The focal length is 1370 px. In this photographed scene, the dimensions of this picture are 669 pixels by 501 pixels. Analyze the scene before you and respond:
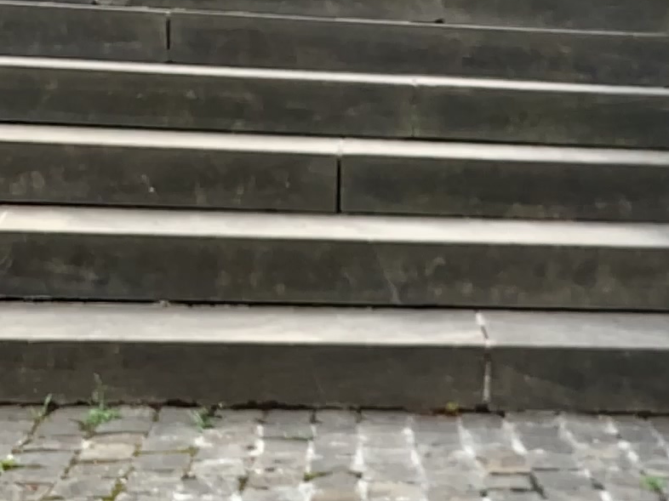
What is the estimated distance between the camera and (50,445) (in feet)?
7.99

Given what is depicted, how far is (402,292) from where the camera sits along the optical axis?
2834mm

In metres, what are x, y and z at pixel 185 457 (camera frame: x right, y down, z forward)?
(-0.25, 0.35, 2.38)

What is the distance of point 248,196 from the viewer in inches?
123

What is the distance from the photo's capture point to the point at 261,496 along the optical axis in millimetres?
2182

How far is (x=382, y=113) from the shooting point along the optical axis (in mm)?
3549

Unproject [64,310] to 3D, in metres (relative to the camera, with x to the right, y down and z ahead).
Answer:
(-0.51, 0.12, 2.69)

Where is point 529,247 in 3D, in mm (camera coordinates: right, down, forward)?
(418, -8, 2928)

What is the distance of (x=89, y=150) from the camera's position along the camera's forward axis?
3.29m

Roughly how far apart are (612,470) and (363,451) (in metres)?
0.44

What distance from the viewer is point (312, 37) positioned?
157 inches

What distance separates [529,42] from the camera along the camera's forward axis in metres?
3.97

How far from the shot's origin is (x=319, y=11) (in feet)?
13.6
